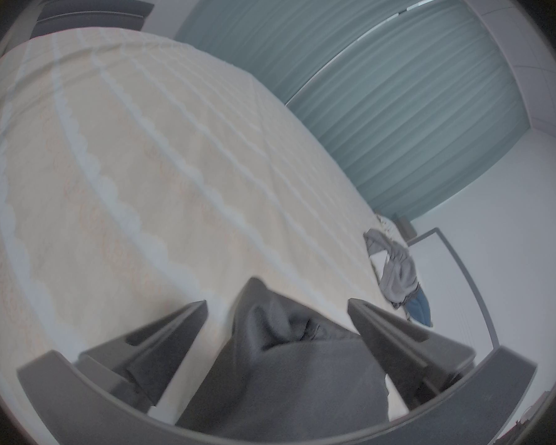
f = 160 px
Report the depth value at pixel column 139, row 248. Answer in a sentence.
From the look of it, pixel column 139, row 248 is 8.3 centimeters from the camera.
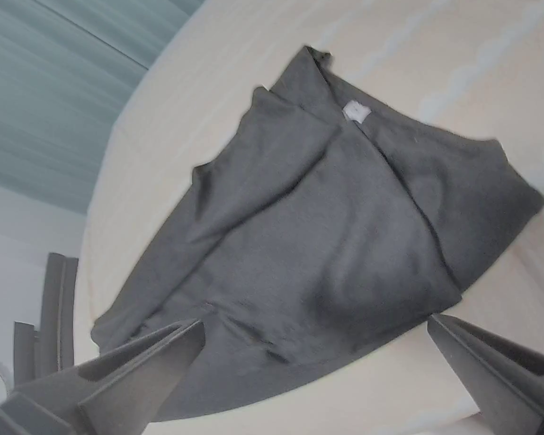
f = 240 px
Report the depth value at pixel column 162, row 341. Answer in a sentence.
From the look of it, pixel column 162, row 341 is 7.4 centimeters from the camera.
